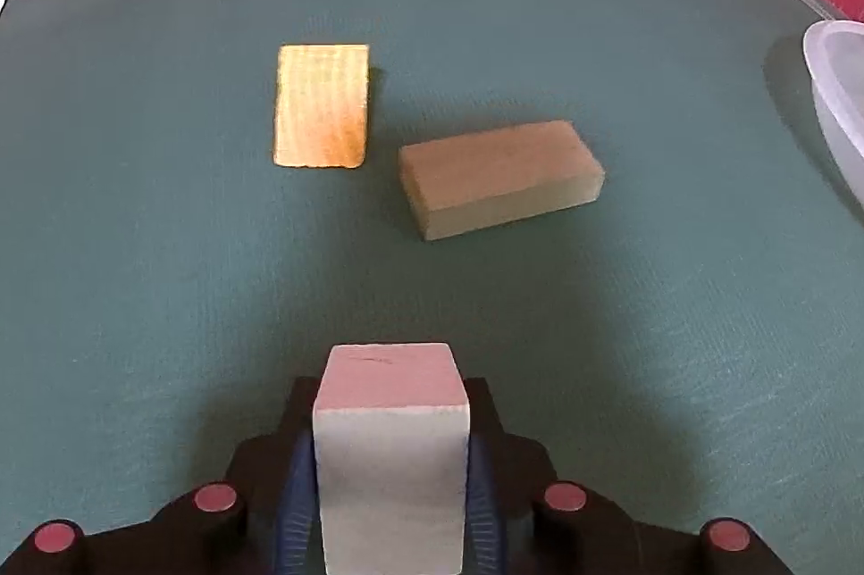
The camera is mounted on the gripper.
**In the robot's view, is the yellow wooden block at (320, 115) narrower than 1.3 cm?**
no

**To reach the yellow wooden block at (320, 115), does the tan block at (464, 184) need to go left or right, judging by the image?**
left

